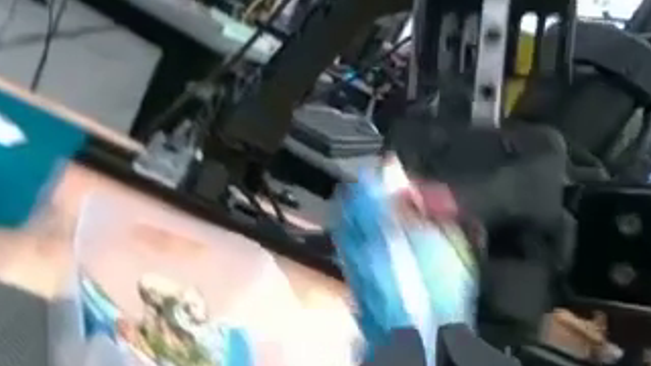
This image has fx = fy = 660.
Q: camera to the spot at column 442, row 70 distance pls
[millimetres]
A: about 244 millimetres
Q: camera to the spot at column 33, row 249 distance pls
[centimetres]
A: about 50.4 centimetres
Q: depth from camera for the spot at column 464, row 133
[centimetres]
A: about 21.8 centimetres
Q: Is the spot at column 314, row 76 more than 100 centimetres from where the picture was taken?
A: no
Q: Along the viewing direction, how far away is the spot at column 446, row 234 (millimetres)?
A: about 178 millimetres
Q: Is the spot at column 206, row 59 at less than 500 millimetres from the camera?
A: no
